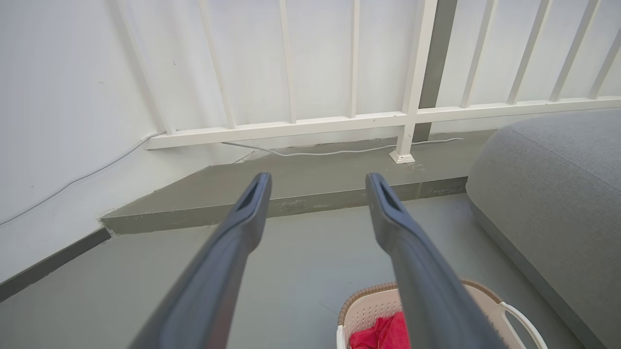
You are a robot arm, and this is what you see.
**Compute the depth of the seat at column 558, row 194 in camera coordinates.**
Approximately 0.407m.

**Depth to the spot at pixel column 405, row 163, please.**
Approximately 0.850m.

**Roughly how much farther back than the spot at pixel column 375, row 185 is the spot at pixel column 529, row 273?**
It's 0.387m deeper.

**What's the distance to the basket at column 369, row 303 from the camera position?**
Close to 0.423m.

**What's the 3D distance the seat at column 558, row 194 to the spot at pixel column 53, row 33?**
It's about 1.054m.

